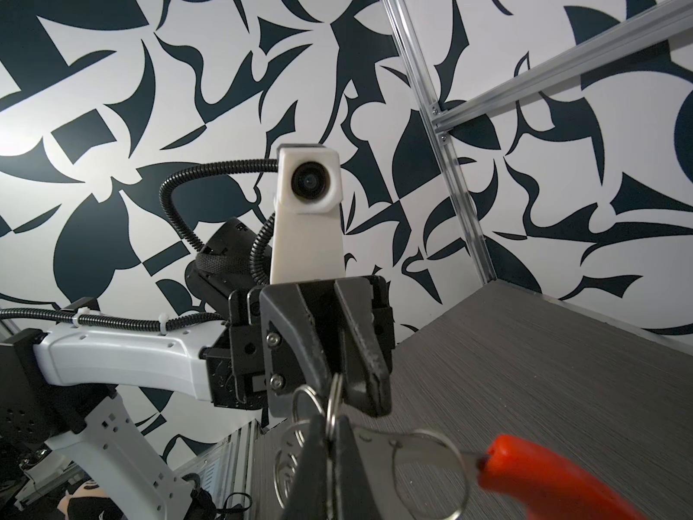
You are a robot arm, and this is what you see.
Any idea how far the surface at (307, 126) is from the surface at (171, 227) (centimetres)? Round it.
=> The distance is about 37 centimetres.
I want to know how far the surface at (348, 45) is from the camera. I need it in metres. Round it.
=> Looks like 0.65 metres.
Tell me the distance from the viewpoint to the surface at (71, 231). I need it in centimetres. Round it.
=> 57 centimetres or so.
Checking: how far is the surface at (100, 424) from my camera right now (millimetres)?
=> Somewhere near 334 millimetres.
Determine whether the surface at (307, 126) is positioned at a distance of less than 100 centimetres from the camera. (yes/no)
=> Yes
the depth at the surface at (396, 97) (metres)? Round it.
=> Maybe 0.70 metres.
